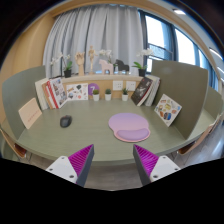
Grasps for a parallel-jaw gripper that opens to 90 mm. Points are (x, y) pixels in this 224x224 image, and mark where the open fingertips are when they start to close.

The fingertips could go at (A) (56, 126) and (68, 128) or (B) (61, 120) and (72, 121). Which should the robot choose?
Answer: B

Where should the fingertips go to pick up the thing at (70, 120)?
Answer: [[59, 122], [71, 123]]

